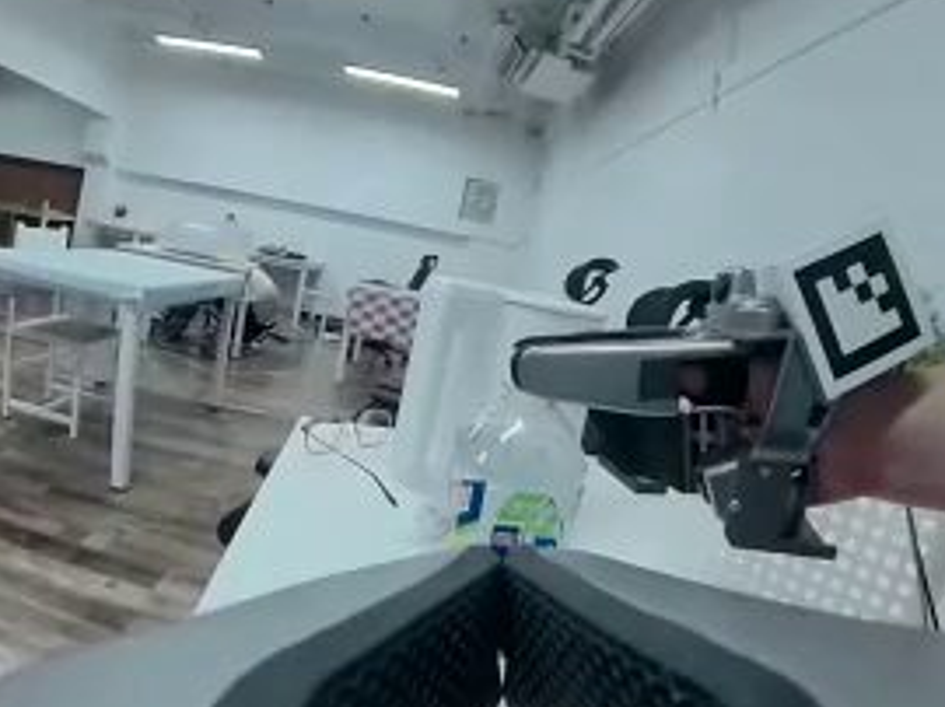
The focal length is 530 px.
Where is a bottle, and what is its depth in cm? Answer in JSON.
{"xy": [516, 460], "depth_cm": 23.5}
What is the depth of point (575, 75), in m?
4.37
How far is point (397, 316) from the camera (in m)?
3.91
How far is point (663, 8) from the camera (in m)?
3.46
